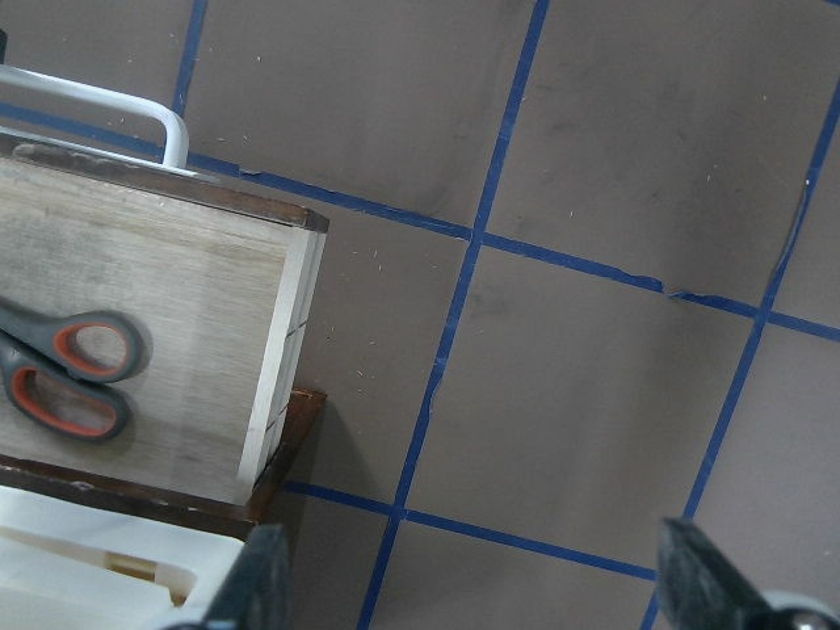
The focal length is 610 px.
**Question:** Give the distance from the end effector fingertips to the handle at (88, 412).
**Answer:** roughly 0.285 m

